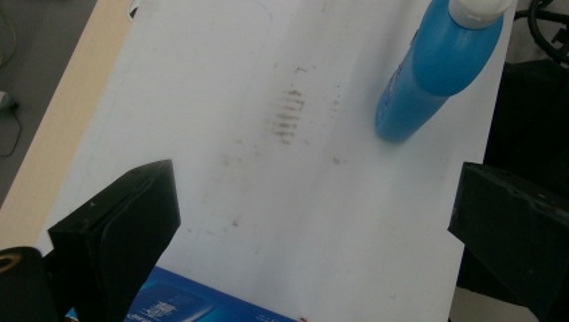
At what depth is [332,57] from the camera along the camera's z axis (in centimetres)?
38.2

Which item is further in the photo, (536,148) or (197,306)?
(536,148)

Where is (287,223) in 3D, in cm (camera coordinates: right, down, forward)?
(0.4, 7.4, 34.7)

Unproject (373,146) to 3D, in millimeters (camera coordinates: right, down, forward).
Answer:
(108, -18, 354)

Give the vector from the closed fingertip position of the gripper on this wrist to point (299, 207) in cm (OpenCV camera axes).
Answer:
(0.8, 4.8, 23.6)

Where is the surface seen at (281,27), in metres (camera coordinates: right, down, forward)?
(-0.005, -0.183, 0.398)

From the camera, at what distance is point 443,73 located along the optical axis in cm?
20.4

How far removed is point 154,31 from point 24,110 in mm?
1251

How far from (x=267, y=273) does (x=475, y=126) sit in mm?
302

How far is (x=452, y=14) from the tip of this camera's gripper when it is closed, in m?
0.162

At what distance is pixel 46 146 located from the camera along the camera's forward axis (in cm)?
41.9

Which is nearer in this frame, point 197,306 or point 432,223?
point 197,306

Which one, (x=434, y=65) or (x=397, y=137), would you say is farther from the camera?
(x=397, y=137)

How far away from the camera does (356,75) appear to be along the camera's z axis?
37.4cm

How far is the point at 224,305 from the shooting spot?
0.319 meters

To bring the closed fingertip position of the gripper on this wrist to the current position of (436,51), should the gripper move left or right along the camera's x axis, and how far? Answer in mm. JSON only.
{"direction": "right", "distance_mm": 96}

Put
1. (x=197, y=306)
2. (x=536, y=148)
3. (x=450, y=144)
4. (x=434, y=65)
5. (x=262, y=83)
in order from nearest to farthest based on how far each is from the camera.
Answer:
(x=434, y=65) → (x=197, y=306) → (x=450, y=144) → (x=262, y=83) → (x=536, y=148)

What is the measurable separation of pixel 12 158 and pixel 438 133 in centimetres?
157.9

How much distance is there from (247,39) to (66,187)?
31.5cm

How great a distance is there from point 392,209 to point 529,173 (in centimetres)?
25.3

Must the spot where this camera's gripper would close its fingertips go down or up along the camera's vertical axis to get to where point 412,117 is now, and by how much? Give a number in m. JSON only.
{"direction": "up", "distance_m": 0.048}

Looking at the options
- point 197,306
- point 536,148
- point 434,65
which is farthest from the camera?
point 536,148

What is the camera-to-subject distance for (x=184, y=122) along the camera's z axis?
386 millimetres

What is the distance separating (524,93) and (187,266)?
0.531m

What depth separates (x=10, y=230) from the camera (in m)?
0.397

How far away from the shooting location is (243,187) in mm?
361

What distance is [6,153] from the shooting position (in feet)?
3.997
